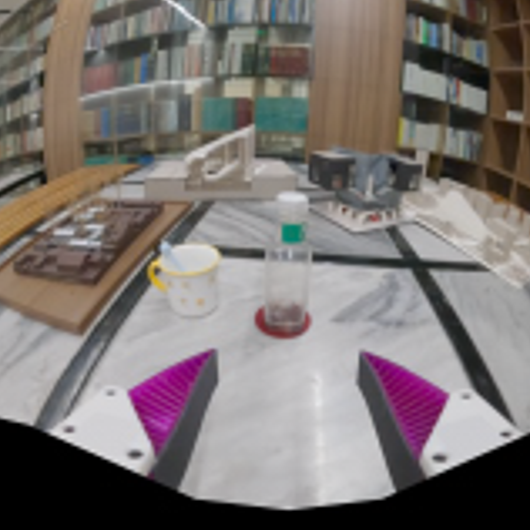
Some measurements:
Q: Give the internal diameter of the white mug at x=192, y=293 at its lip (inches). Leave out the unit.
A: 3.5
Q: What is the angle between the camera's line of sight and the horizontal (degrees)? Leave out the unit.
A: 30
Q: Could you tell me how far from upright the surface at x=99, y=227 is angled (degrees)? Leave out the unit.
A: 86
